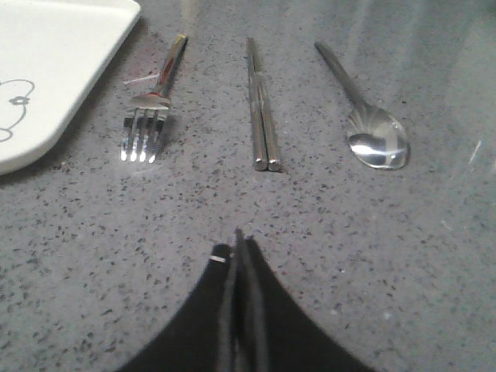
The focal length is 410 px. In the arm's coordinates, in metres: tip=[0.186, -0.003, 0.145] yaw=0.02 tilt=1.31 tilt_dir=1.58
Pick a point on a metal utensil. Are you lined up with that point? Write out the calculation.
Metal utensil: pixel (378, 142)
Where the gripper would land if lowered vertically: (237, 350)
Offset right in the picture ≈ 0.086 m
Offset up in the picture ≈ 0.130 m
Picture right, in the arm's axes = (cos(yaw), sin(yaw)) = (cos(0.02), sin(0.02)) = (1.000, 0.020)
Picture up, in the arm's axes = (-sin(yaw), cos(yaw)) = (-0.020, 1.000)
Move = offset right * picture right + offset up * picture up = 0.086 * (1.000, 0.020) + 0.130 * (-0.020, 1.000) = (0.083, 0.132) m
Goal = tip + move = (0.186, -0.003) + (0.083, 0.132) = (0.269, 0.129) m
Distance to move = sqrt(0.083^2 + 0.132^2) = 0.156 m
Lined up (within 0.02 m)? 0.156 >= 0.02, so no
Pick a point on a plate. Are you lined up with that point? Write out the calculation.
Plate: pixel (40, 45)
Where the gripper would land if lowered vertically: (237, 350)
Offset right in the picture ≈ -0.149 m
Offset up in the picture ≈ 0.236 m
Picture right, in the arm's axes = (cos(yaw), sin(yaw)) = (cos(0.02), sin(0.02)) = (1.000, 0.020)
Picture up, in the arm's axes = (-sin(yaw), cos(yaw)) = (-0.020, 1.000)
Move = offset right * picture right + offset up * picture up = -0.149 * (1.000, 0.020) + 0.236 * (-0.020, 1.000) = (-0.154, 0.233) m
Goal = tip + move = (0.186, -0.003) + (-0.154, 0.233) = (0.032, 0.230) m
Distance to move = sqrt((-0.154)^2 + 0.233^2) = 0.279 m
Lined up (within 0.02 m)? 0.279 >= 0.02, so no
